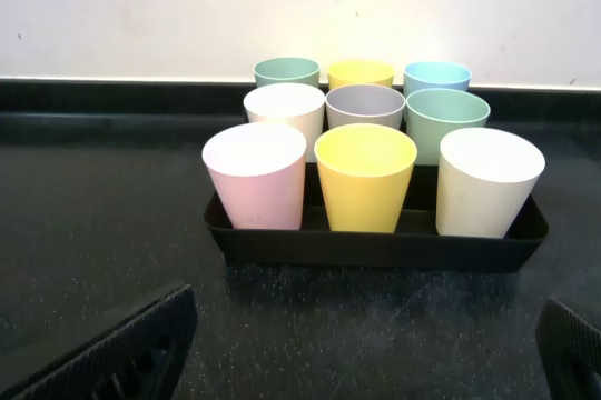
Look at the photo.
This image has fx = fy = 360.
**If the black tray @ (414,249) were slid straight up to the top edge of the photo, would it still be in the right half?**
yes

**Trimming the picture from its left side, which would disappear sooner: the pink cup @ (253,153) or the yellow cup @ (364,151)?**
the pink cup

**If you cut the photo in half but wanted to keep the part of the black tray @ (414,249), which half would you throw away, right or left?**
left

